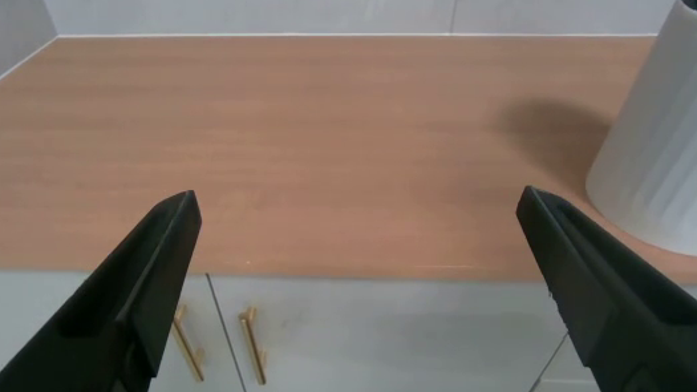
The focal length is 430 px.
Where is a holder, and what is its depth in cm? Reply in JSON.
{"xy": [689, 124], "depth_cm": 35.6}
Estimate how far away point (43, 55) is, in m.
0.776
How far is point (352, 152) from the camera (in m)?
0.548
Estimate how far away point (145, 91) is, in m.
0.670
